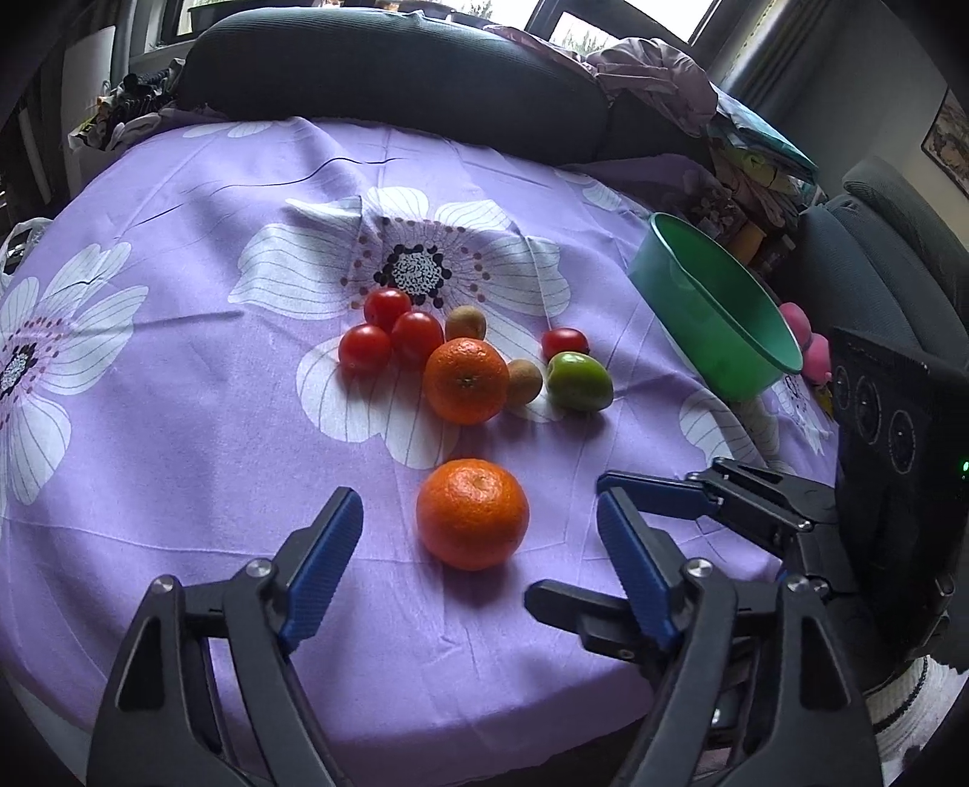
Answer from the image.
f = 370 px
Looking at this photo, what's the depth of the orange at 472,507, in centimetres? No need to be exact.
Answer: 13cm
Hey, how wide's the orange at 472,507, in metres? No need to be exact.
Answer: 0.04m
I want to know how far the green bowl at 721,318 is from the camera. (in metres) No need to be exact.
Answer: 0.22m
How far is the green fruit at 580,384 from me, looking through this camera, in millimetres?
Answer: 206mm
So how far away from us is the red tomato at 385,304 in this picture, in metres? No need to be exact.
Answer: 0.20m
